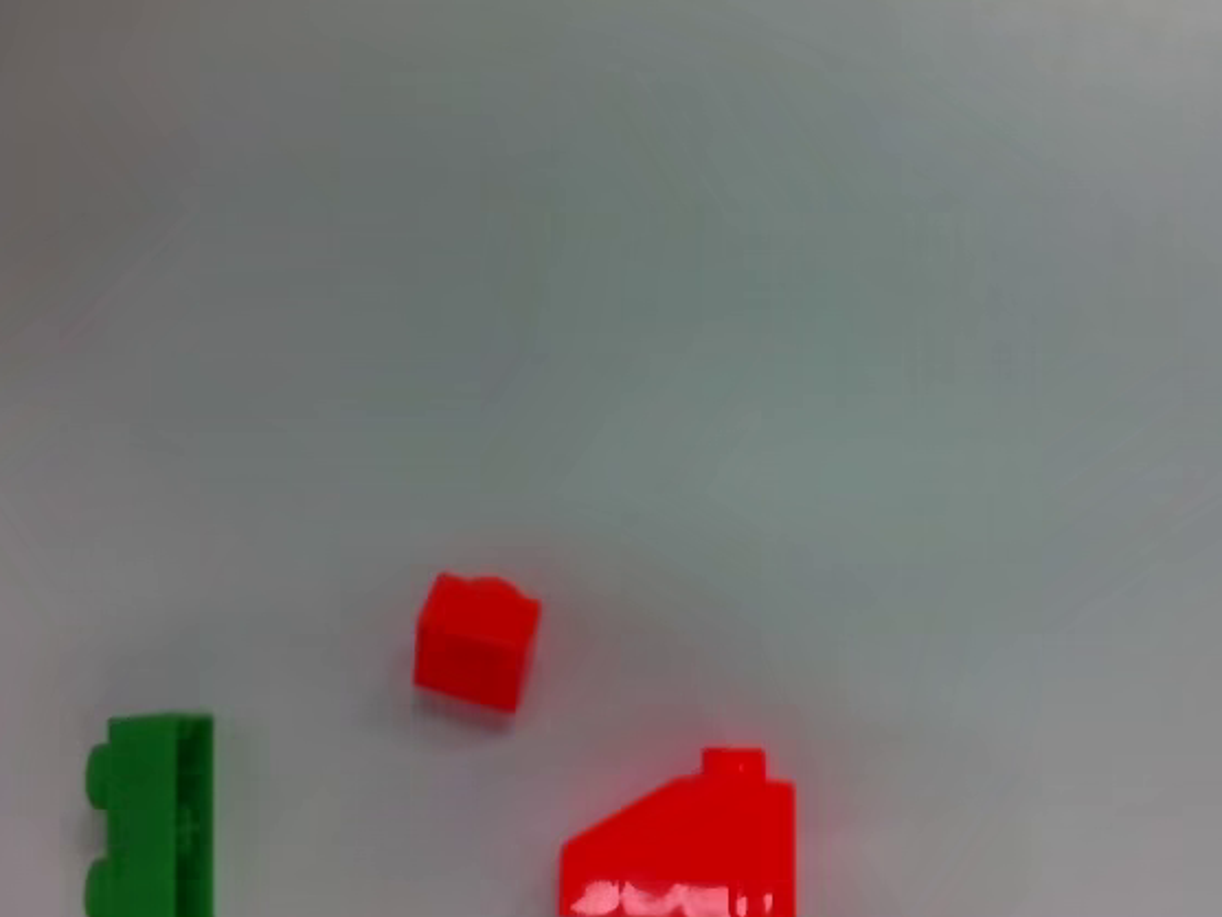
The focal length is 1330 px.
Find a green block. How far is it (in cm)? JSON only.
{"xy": [154, 830], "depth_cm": 18.1}
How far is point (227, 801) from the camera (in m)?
0.195
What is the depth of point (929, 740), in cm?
19.4
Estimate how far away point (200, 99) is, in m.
0.217
